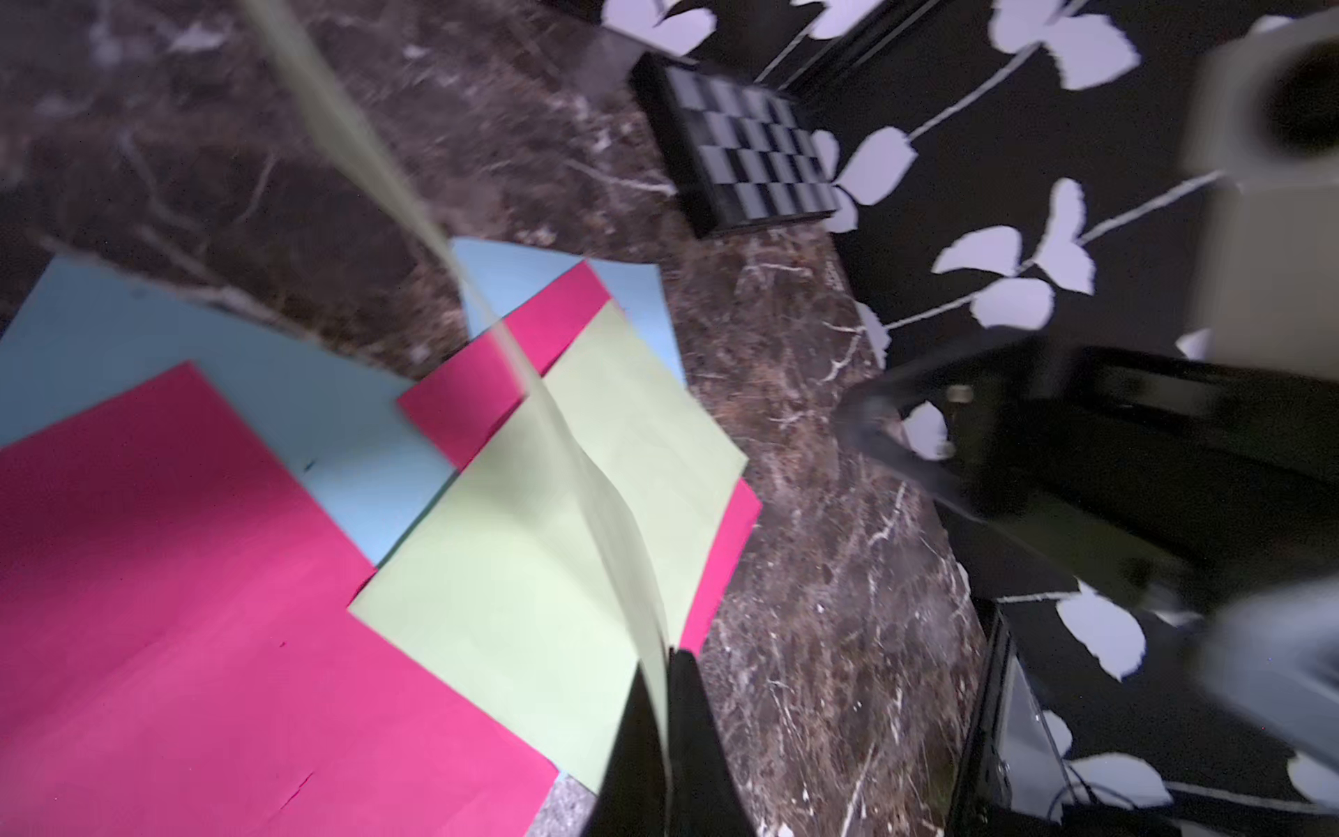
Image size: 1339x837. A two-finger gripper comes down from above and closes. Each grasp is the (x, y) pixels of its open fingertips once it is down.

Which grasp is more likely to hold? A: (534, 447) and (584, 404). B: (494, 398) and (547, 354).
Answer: B

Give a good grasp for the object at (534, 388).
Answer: [[497, 391], [544, 359]]

